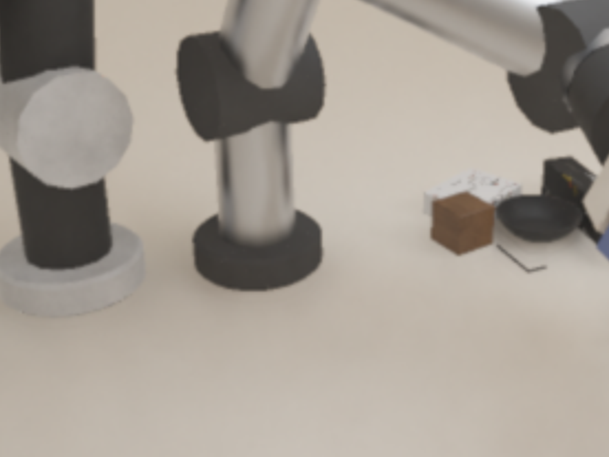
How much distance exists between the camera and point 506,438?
0.739 metres

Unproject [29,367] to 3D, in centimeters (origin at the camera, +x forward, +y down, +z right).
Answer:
(85.2, 11.5, -22.7)

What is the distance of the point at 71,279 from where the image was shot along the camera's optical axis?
91.1 cm

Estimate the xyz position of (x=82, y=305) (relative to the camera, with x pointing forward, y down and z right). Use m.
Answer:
(0.915, 0.069, -0.198)

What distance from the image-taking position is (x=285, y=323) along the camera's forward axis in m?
0.896

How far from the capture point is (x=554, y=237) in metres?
0.991

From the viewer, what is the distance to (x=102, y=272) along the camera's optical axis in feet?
3.018

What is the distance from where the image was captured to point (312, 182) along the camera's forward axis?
1.172 m

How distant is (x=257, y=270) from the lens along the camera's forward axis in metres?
0.933

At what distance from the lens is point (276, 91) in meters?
0.876

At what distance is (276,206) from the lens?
940 mm
